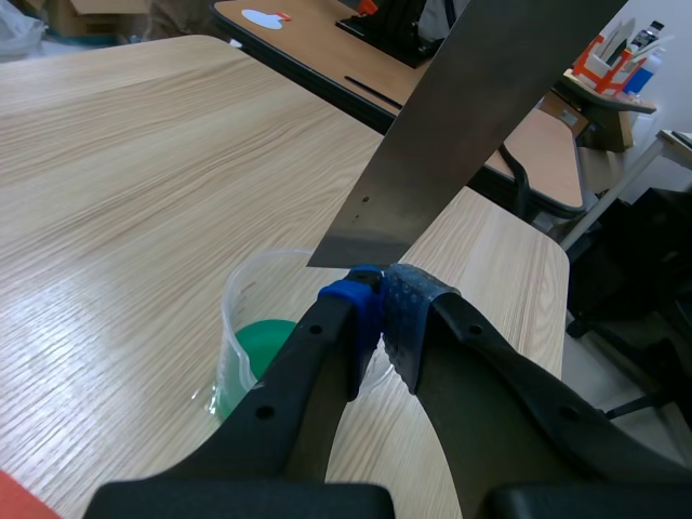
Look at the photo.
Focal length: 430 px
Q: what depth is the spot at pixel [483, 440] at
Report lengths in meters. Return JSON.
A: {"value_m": 0.081}
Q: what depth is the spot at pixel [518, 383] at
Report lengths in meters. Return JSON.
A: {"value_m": 0.073}
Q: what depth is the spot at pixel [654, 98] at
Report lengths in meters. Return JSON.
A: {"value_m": 1.587}
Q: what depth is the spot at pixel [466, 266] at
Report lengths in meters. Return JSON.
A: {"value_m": 0.454}
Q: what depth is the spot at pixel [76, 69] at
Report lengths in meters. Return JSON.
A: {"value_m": 0.451}
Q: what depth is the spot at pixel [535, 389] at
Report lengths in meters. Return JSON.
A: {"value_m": 0.072}
